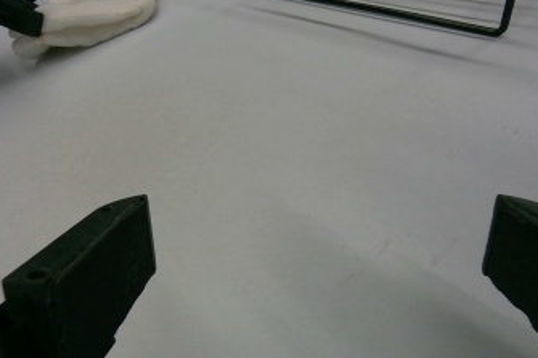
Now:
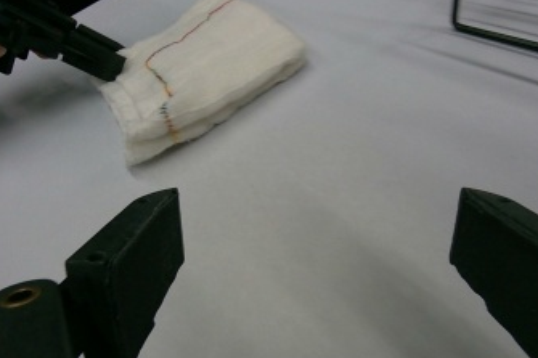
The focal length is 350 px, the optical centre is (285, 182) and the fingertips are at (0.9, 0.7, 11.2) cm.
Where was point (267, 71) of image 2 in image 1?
[125, 13]
